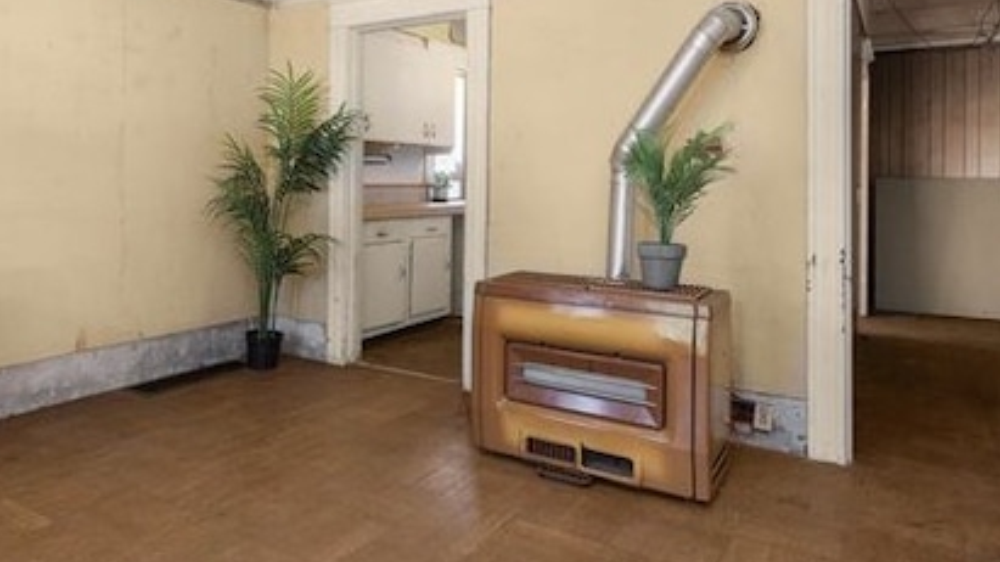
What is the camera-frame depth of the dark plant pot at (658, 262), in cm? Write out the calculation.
Edges: (636, 254), (686, 254)
True size across the view ≈ 20.1 cm
Apparent size = 686 − 636 = 50 px
Focal length ≈ 720 px
Depth = focal length × true size ÷ apparent size = 720 × 20.1 ÷ 50 = 289.4 cm
